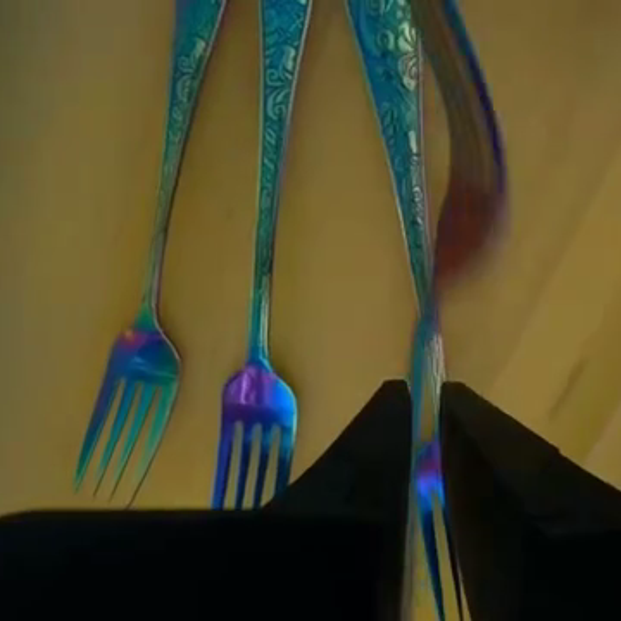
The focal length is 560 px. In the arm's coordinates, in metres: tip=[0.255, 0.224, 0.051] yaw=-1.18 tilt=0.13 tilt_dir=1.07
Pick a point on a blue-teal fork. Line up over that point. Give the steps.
Blue-teal fork: at (257, 397)
Where the gripper would land: (437, 328)
Error right in the image ≈ -0.055 m
Error up in the image ≈ -0.022 m
Image right, in the arm's axes = (cos(yaw), sin(yaw)) = (cos(-1.18), sin(-1.18)) = (0.381, -0.925)
Image up, in the arm's axes = (-sin(yaw), cos(yaw)) = (0.925, 0.381)
Move = error right * image right + error up * image up = -0.055 * (0.381, -0.925) + (-0.022) * (0.925, 0.381) = (-0.041, 0.042) m
Target = tip + move = (0.255, 0.224) + (-0.041, 0.042) = (0.214, 0.266) m
Distance to move = sqrt((-0.041)^2 + 0.042^2) = 0.059 m
Lined up already (within 0.02 m)? 0.059 >= 0.02, so no
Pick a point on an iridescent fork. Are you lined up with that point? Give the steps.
Iridescent fork: at (144, 363)
Where the gripper would land: (437, 328)
Error right in the image ≈ -0.091 m
Error up in the image ≈ -0.010 m
Image right, in the arm's axes = (cos(yaw), sin(yaw)) = (cos(-1.18), sin(-1.18)) = (0.381, -0.925)
Image up, in the arm's axes = (-sin(yaw), cos(yaw)) = (0.925, 0.381)
Move = error right * image right + error up * image up = -0.091 * (0.381, -0.925) + (-0.010) * (0.925, 0.381) = (-0.044, 0.080) m
Target = tip + move = (0.255, 0.224) + (-0.044, 0.080) = (0.211, 0.304) m
Distance to move = sqrt((-0.044)^2 + 0.080^2) = 0.091 m
Lined up (within 0.02 m)? 0.091 >= 0.02, so no
